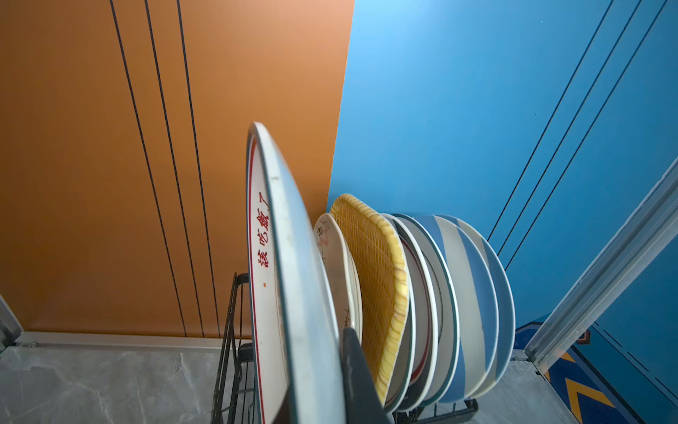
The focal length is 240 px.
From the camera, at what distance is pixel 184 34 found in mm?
291

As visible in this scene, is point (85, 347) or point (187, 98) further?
point (85, 347)

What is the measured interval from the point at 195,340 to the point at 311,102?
1.756ft

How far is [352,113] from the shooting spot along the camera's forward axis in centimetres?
34.3

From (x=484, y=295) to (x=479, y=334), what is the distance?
0.115 ft

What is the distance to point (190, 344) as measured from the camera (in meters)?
0.518

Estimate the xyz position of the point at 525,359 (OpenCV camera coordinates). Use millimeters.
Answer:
(486, 354, 594)

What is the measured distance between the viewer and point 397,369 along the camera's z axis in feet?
0.663

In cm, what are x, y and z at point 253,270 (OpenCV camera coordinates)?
(-6.3, 4.8, 19.1)

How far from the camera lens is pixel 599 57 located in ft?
1.072

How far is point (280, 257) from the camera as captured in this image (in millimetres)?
68

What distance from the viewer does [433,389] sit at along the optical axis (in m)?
0.214

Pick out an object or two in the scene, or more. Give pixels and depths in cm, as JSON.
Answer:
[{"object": "yellow woven tray", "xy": [374, 278], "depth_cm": 22.7}]

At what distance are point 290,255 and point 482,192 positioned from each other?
17.46 inches

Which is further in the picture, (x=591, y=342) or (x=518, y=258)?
(x=591, y=342)

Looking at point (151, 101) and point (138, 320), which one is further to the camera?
point (138, 320)

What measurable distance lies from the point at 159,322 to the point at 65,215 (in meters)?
0.263

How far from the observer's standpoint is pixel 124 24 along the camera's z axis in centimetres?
28.4
